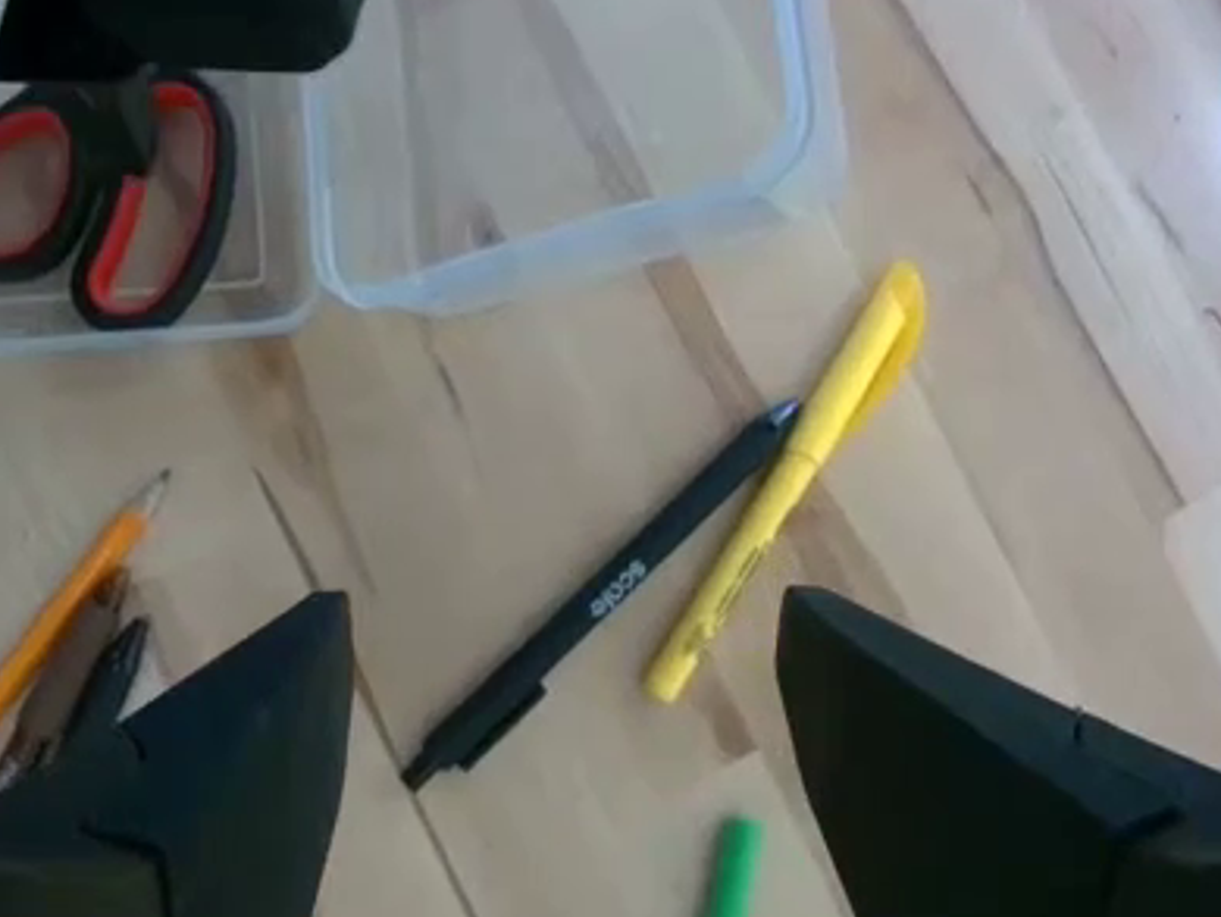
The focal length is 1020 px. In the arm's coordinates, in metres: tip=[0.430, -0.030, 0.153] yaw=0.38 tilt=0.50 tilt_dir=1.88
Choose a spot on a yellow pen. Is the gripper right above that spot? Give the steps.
Yellow pen: pixel (796, 474)
Spot straight below the gripper: (507, 631)
Gap right in the picture ≈ 0.078 m
Gap up in the picture ≈ 0.042 m
Picture right, in the arm's axes = (cos(yaw), sin(yaw)) = (cos(0.38), sin(0.38)) = (0.929, 0.371)
Picture up, in the arm's axes = (-sin(yaw), cos(yaw)) = (-0.371, 0.929)
Move = gap right * picture right + gap up * picture up = 0.078 * (0.929, 0.371) + 0.042 * (-0.371, 0.929) = (0.057, 0.068) m
Target = tip + move = (0.430, -0.030) + (0.057, 0.068) = (0.487, 0.038) m
Distance to move = sqrt(0.057^2 + 0.068^2) = 0.089 m
Lined up (within 0.02 m)? 0.089 >= 0.02, so no
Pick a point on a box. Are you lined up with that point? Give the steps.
Box: pixel (248, 283)
Spot straight below the gripper: (507, 631)
Gap right in the picture ≈ -0.070 m
Gap up in the picture ≈ 0.092 m
Picture right, in the arm's axes = (cos(yaw), sin(yaw)) = (cos(0.38), sin(0.38)) = (0.929, 0.371)
Picture up, in the arm's axes = (-sin(yaw), cos(yaw)) = (-0.371, 0.929)
Move = gap right * picture right + gap up * picture up = -0.070 * (0.929, 0.371) + 0.092 * (-0.371, 0.929) = (-0.099, 0.059) m
Target = tip + move = (0.430, -0.030) + (-0.099, 0.059) = (0.331, 0.029) m
Distance to move = sqrt((-0.099)^2 + 0.059^2) = 0.115 m
Lined up (within 0.02 m)? 0.115 >= 0.02, so no
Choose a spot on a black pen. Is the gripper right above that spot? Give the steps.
Black pen: pixel (599, 608)
Spot straight below the gripper: (507, 631)
Gap right in the picture ≈ 0.024 m
Gap up in the picture ≈ 0.007 m
Picture right, in the arm's axes = (cos(yaw), sin(yaw)) = (cos(0.38), sin(0.38)) = (0.929, 0.371)
Picture up, in the arm's axes = (-sin(yaw), cos(yaw)) = (-0.371, 0.929)
Move = gap right * picture right + gap up * picture up = 0.024 * (0.929, 0.371) + 0.007 * (-0.371, 0.929) = (0.020, 0.015) m
Target = tip + move = (0.430, -0.030) + (0.020, 0.015) = (0.450, -0.015) m
Distance to move = sqrt(0.020^2 + 0.015^2) = 0.025 m
Lined up (within 0.02 m)? 0.025 >= 0.02, so no
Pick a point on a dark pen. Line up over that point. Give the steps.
Dark pen: pixel (92, 690)
Spot straight below the gripper: (507, 631)
Gap right in the picture ≈ -0.104 m
Gap up in the picture ≈ -0.015 m
Picture right, in the arm's axes = (cos(yaw), sin(yaw)) = (cos(0.38), sin(0.38)) = (0.929, 0.371)
Picture up, in the arm's axes = (-sin(yaw), cos(yaw)) = (-0.371, 0.929)
Move = gap right * picture right + gap up * picture up = -0.104 * (0.929, 0.371) + (-0.015) * (-0.371, 0.929) = (-0.091, -0.053) m
Target = tip + move = (0.430, -0.030) + (-0.091, -0.053) = (0.339, -0.083) m
Distance to move = sqrt((-0.091)^2 + (-0.053)^2) = 0.105 m
Lined up before the move (within 0.02 m)? 0.105 >= 0.02, so no
